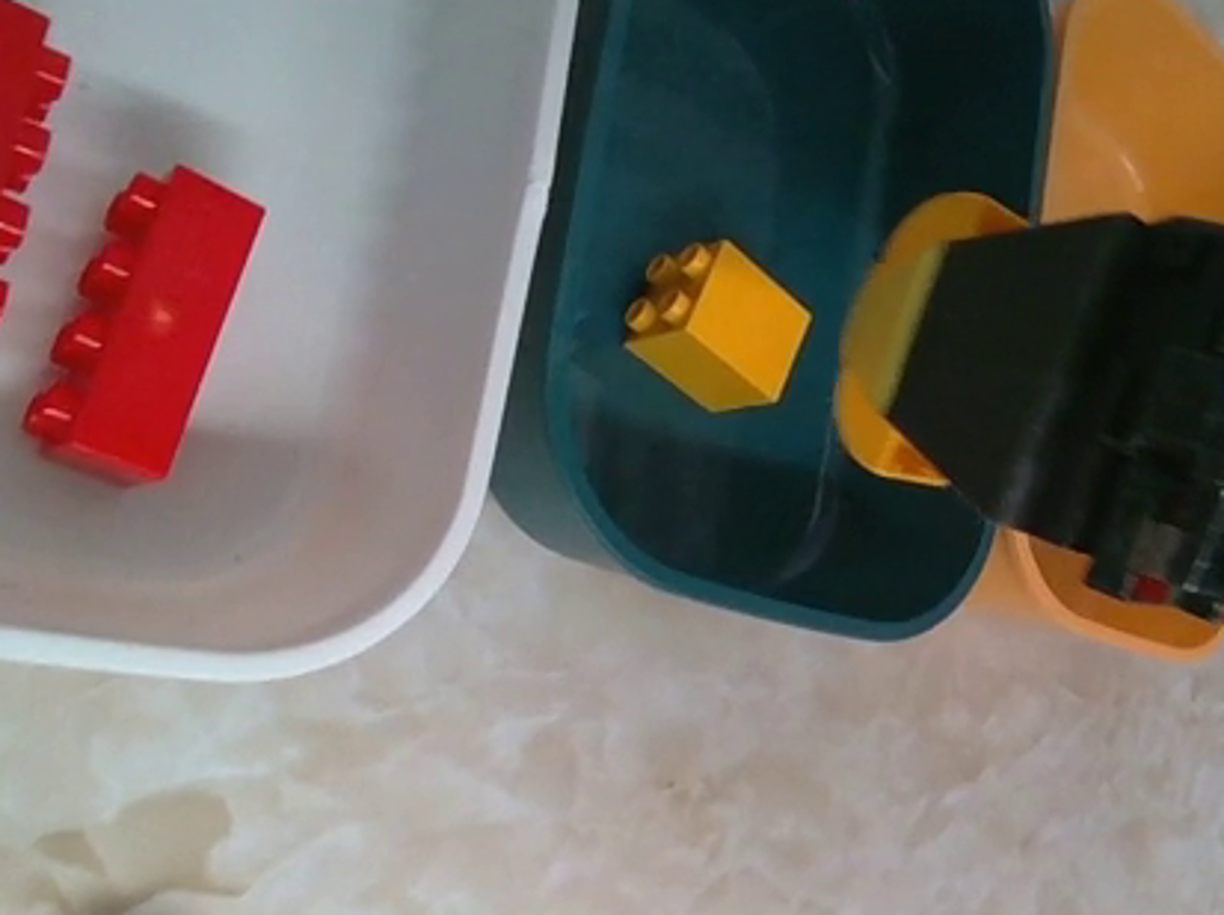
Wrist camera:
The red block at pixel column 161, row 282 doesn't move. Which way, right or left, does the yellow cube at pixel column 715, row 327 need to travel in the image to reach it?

left

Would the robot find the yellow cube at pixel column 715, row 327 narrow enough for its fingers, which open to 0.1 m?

yes

